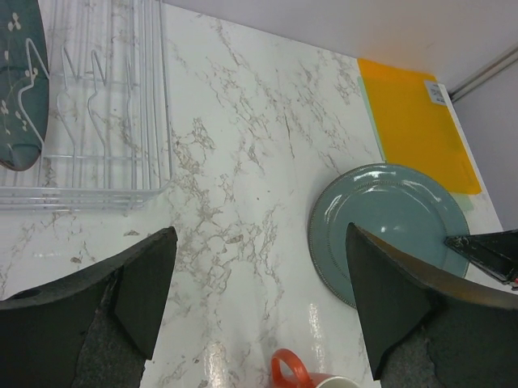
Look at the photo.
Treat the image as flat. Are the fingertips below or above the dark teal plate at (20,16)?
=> The fingertips appear below the dark teal plate at (20,16) in the image.
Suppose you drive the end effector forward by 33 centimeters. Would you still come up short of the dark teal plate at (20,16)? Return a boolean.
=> False
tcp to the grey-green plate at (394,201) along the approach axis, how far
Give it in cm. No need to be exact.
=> Around 22 centimeters to go.
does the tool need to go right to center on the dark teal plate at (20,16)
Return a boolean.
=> False
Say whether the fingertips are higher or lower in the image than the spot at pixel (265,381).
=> The fingertips are higher in the image.
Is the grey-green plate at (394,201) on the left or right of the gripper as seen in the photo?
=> Right, I think.
